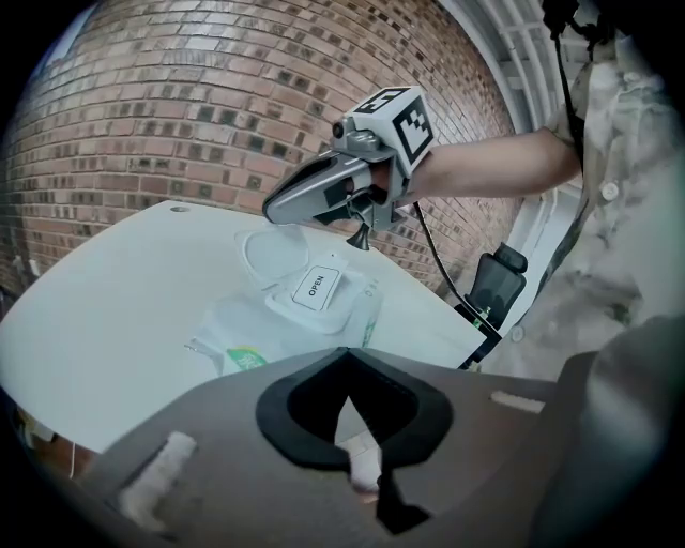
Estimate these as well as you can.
Compute the depth of the surface at (333, 162) in camera coordinates. Tell me briefly. 14.9 centimetres.
Tell me the distance from the viewpoint to the surface at (228, 274). Answer in a sentence. I'd say 19.7 centimetres.
Which is closer to where the photo was taken from, the surface at (377, 328) or the surface at (223, 232)? Answer in a sentence. The closer one is the surface at (377, 328).
Say how far the surface at (384, 209) is from the surface at (228, 274). Tell me briefly. Best guess: 22.8 centimetres.
Please report the distance between the lens and the surface at (429, 325). Answer in a sentence. It's about 27.5 centimetres away.
I need the actual distance from the surface at (223, 232) to the surface at (247, 178), not the on-screen one. Tell me briefly. Just about 24.7 centimetres.
From the camera's viewpoint, is the surface at (384, 209) closer in than the surface at (247, 178)? yep
